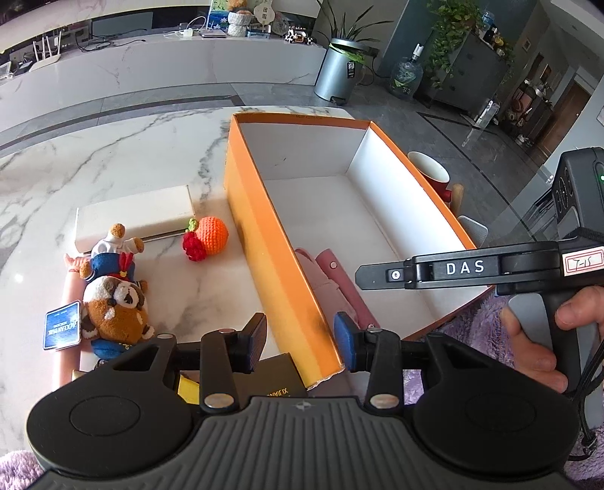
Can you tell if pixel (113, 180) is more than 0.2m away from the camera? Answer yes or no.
Yes
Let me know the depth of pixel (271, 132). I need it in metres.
0.333
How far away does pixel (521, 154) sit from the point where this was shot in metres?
2.865
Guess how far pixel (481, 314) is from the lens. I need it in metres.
0.227
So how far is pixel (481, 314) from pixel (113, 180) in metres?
0.484
